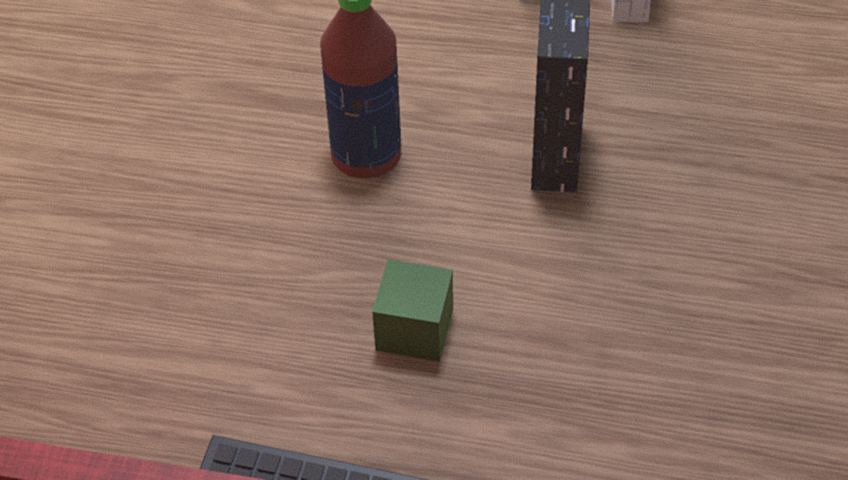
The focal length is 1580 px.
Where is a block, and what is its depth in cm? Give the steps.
Position in the image: (413, 310)
Edge pixels: (404, 355), (420, 264)
Size in pixels = √((420 − 404)² + (355 − 264)²) = 92 px
Real size ≈ 8.2 cm
Distance from the camera = focal length × real size / size in pixels = 1580 × 8.2 / 92 = 140.8 cm
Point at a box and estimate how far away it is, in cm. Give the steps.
Position in the image: (560, 94)
Edge pixels: (535, 93), (584, 96)
Size in pixels = √((584 − 535)² + (96 − 93)²) = 49 px
Real size ≈ 4.3 cm
Distance from the camera = focal length × real size / size in pixels = 1580 × 4.3 / 49 = 138.7 cm
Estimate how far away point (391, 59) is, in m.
1.418
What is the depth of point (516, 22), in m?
1.650
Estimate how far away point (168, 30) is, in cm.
165.3
